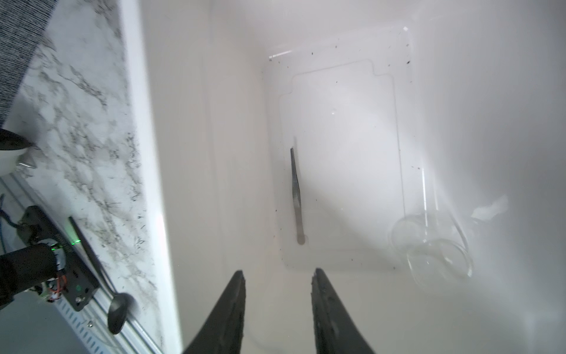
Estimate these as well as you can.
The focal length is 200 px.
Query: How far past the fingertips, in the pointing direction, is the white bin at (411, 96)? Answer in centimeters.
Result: 17.2 cm
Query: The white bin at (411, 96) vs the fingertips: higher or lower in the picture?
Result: Higher
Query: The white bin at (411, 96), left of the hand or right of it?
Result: Right
